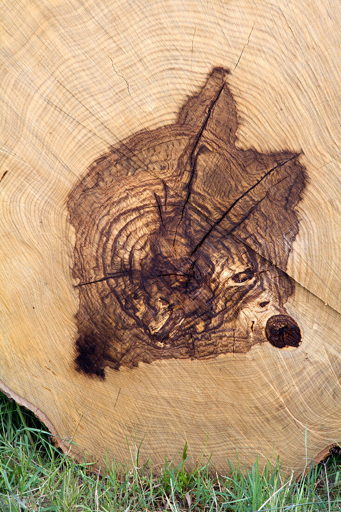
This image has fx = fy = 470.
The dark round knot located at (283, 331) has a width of 6.0 cm.
